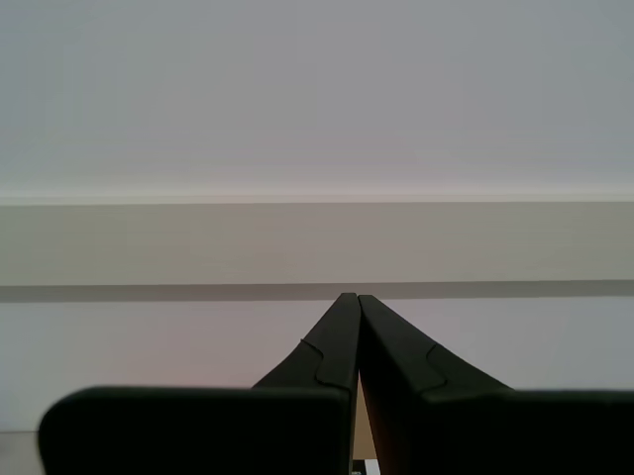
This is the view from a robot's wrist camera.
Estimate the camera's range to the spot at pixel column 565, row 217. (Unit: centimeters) In camera coordinates, the spot at pixel column 565, row 217 has a depth of 36.6 centimeters.
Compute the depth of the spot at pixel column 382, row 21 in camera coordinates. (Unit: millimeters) The spot at pixel column 382, row 21 is at a depth of 327 millimeters.
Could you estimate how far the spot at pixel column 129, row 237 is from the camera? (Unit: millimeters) Relative to the camera, the spot at pixel column 129, row 237 sits at a depth of 413 millimeters.
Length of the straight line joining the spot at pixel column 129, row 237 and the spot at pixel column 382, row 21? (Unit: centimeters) The direct distance between the spot at pixel column 129, row 237 and the spot at pixel column 382, row 21 works out to 33.1 centimeters.
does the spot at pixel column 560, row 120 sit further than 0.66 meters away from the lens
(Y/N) N.
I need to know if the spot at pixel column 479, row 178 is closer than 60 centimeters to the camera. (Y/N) Y.
